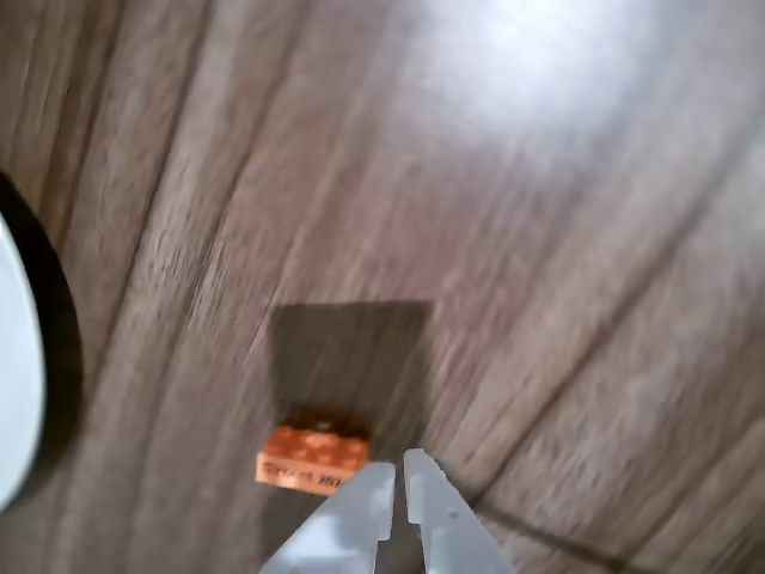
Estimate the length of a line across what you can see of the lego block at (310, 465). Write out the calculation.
Physical span ~ 2.1 cm
Endpoints: (306, 490), (317, 430)
Span in the image = sqrt((317 - 306)**2 + (490 - 430)**2) = 61 px
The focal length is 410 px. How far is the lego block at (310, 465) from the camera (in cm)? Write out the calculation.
Depth = focal length * physical span / span in the image = 410 * 2.1 / 61 = 14.1 cm
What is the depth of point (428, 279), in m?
0.14
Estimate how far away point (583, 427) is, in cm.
13.4
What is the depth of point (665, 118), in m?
0.12
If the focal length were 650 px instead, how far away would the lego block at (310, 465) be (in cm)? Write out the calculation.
Depth = focal length * physical span / span in the image = 650 * 2.1 / 61 = 22.4 cm
